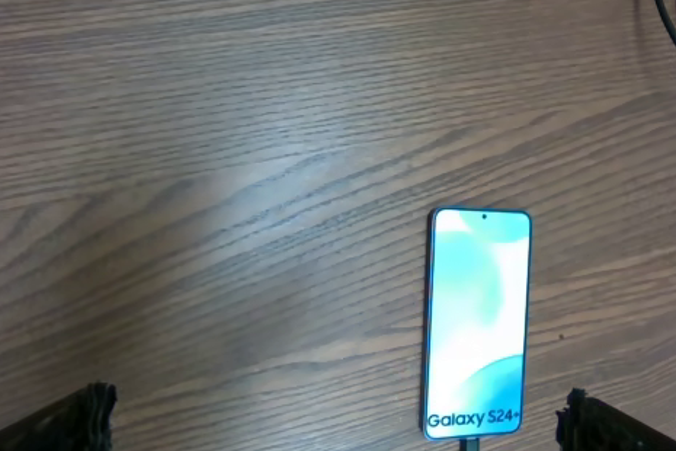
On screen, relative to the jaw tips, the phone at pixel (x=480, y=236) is higher.
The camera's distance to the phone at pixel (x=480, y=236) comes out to 32.1 cm.
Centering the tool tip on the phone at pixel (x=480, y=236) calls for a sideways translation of 9.3 cm to the right.
